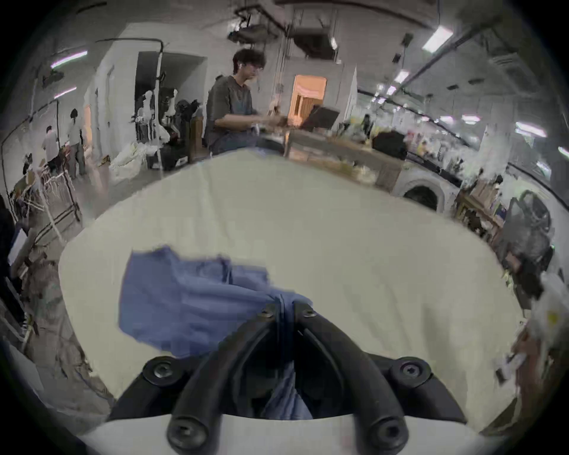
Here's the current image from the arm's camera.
Find the distance between the spot at pixel (403, 226) and the camera. In m, please. Roughly is fine.

0.57

Find the distance between the spot at pixel (392, 208) and the camera. In m, please. Roughly is fine.

0.69

Find the distance between the spot at pixel (182, 179) and the camera. In m, please. Roughly is fine.

0.53

Find the distance between the spot at pixel (372, 346) and the camera. In m, please. Roughly is fine.

0.22

